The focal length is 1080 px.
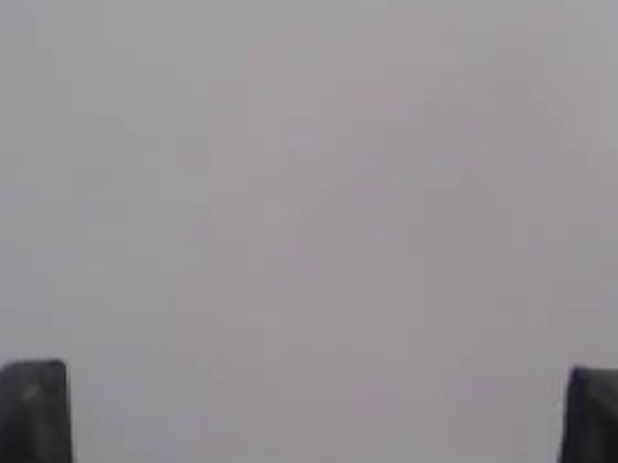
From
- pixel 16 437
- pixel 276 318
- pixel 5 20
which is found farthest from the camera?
pixel 276 318

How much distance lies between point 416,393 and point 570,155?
0.326 ft

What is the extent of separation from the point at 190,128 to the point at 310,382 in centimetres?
8.7

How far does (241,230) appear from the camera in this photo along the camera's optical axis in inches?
12.26

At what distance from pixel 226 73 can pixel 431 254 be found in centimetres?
9.4

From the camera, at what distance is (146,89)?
29.6cm

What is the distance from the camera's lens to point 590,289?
394 millimetres

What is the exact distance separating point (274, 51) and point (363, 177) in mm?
49

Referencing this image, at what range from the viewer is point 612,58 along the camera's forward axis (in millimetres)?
382

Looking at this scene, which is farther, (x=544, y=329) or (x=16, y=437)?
(x=544, y=329)

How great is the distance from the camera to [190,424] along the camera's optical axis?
12.33 inches

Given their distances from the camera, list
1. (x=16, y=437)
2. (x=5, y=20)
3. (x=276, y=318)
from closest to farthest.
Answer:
(x=16, y=437), (x=5, y=20), (x=276, y=318)

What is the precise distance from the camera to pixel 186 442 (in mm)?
313

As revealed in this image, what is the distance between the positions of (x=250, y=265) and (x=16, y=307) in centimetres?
6.7

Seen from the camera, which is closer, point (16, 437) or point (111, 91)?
point (16, 437)

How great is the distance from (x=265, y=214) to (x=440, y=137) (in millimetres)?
67

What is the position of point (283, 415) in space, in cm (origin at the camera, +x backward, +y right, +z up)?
(-33.0, -0.8, -5.5)

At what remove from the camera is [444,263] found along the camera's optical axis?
0.355 metres

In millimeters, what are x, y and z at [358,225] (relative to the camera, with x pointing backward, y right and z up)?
(-333, 15, 2)

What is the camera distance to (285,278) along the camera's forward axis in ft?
1.057

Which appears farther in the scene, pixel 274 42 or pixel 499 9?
pixel 499 9

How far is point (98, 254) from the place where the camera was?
0.292 m

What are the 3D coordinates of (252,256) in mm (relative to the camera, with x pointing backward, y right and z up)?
(-314, -16, -7)
